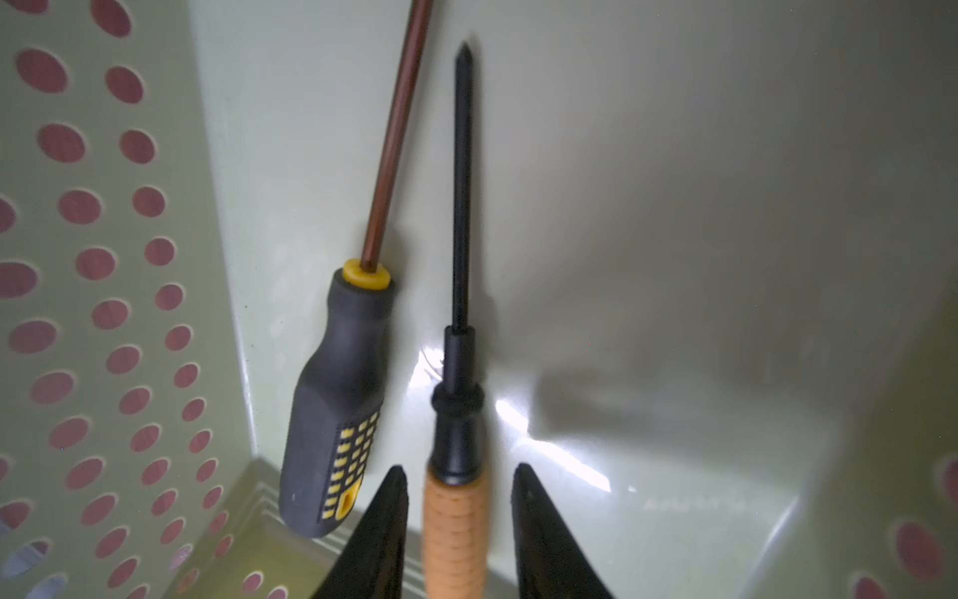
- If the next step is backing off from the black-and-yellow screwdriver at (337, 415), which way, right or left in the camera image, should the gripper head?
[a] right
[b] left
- a
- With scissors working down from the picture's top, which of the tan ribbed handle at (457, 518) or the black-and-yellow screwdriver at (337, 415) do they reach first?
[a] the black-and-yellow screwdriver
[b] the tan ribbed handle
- a
